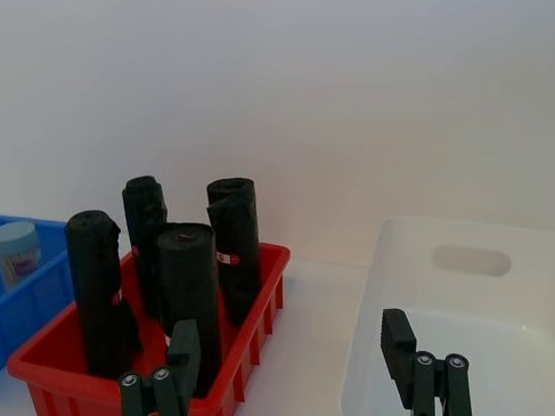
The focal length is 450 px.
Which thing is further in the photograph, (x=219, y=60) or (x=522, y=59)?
(x=219, y=60)

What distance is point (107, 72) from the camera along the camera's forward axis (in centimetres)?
59.6

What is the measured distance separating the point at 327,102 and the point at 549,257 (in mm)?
286

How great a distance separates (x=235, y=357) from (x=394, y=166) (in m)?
0.30

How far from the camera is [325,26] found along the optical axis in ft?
1.63

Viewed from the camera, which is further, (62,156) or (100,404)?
(62,156)

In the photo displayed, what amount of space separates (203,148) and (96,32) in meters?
0.21

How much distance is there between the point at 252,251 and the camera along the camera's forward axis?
46.1 cm

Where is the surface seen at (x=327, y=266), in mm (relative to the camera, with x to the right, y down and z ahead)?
(68, 78, 612)

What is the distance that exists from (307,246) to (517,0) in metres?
0.38

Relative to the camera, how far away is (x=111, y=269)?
1.245 ft

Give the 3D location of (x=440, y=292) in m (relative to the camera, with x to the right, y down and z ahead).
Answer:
(0.179, 0.092, 0.494)

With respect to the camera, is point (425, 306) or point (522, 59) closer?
point (522, 59)

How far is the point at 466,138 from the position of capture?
0.50m

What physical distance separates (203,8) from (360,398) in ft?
1.49

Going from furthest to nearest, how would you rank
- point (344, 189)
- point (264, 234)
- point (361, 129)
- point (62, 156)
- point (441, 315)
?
point (62, 156) → point (264, 234) → point (344, 189) → point (361, 129) → point (441, 315)

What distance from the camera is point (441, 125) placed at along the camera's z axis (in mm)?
503

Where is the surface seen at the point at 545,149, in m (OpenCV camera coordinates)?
(0.292, -0.063, 0.481)

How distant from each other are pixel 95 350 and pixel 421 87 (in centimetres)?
42.4

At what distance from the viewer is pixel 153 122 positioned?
0.61 meters

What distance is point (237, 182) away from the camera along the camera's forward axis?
1.461 feet

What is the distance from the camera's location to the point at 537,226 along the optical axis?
20.33 inches

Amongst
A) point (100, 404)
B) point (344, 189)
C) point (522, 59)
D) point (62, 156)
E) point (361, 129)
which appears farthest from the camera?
point (62, 156)
